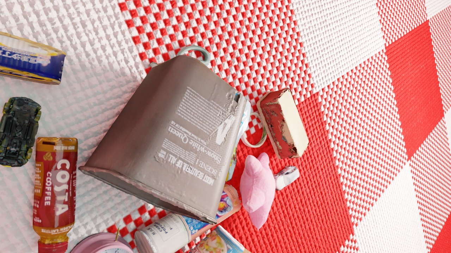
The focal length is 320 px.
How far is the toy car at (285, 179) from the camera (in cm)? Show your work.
Edges: (275, 186), (298, 170)
True size ≈ 7.4 cm
Size in pixels = sqrt((298 - 275)^2 + (186 - 170)^2) = 28 px
Distance from the camera = focal length * true size / size in pixels = 320 * 7.4 / 28 = 84.6 cm
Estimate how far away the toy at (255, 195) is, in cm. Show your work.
Edges: (249, 154), (261, 226)
True size ≈ 16.5 cm
Size in pixels = sqrt((261 - 249)^2 + (226 - 154)^2) = 73 px
Distance from the camera = focal length * true size / size in pixels = 320 * 16.5 / 73 = 72.3 cm
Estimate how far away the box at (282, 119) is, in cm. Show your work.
Edges: (270, 91), (295, 157)
True size ≈ 17.7 cm
Size in pixels = sqrt((295 - 270)^2 + (157 - 91)^2) = 71 px
Distance from the camera = focal length * true size / size in pixels = 320 * 17.7 / 71 = 79.8 cm
